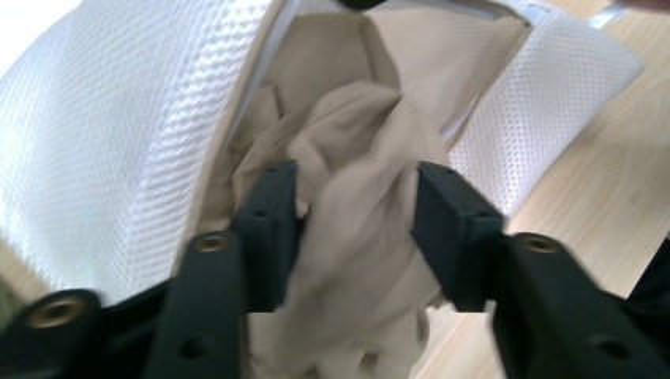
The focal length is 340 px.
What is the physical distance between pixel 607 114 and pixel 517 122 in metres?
0.105

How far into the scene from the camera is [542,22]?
0.214 m

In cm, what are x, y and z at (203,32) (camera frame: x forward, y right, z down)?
(11.6, -4.5, -5.4)

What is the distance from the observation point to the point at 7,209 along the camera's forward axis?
0.587 feet

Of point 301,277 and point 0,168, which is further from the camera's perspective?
point 0,168

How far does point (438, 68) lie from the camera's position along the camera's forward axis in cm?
26.8

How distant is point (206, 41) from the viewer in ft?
0.382

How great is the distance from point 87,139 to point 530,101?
0.817 ft

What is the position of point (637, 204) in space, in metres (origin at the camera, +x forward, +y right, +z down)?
(0.258, 0.230, 0.011)

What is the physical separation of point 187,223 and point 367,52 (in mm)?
126

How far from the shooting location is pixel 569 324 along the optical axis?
1.99 inches

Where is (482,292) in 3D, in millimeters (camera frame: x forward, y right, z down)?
(81, 35, 24)

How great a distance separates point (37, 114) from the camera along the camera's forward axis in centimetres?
16.0

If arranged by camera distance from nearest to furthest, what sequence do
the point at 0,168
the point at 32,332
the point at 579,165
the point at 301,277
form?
the point at 32,332 < the point at 301,277 < the point at 0,168 < the point at 579,165

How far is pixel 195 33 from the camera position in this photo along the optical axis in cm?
11.7

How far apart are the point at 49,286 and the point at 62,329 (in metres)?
0.172

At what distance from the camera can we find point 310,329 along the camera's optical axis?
117 millimetres

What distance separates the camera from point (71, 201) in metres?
0.157

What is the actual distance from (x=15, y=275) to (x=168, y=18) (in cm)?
19.5

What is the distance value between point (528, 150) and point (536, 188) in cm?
4.0

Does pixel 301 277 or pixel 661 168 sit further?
pixel 661 168

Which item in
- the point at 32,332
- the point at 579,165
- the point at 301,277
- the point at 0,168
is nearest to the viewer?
the point at 32,332

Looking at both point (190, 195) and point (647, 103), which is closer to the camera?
point (190, 195)
